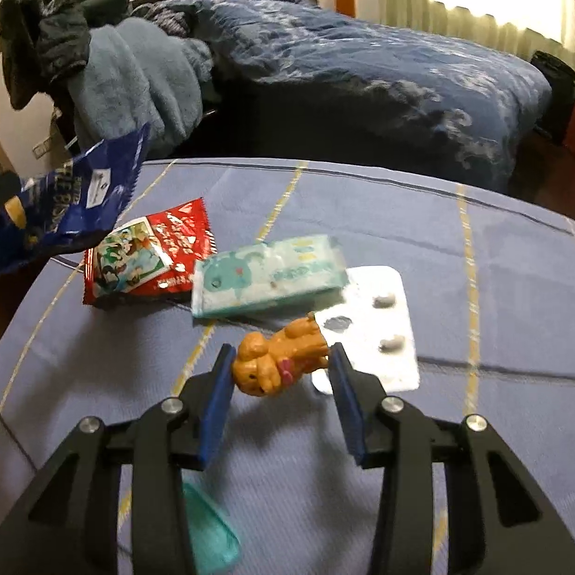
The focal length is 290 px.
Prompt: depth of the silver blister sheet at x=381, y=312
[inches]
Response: It's roughly 6.4 inches from the lens.

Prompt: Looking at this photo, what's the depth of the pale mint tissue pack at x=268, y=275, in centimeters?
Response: About 16.6 centimeters.

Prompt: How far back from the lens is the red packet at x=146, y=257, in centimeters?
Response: Maybe 17.8 centimeters.

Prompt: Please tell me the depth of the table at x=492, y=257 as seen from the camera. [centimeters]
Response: Roughly 18.1 centimeters.

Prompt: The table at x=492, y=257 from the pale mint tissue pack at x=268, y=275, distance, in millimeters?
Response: Close to 172 millimeters.

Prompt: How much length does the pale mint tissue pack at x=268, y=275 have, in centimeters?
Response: My estimate is 9.5 centimeters.

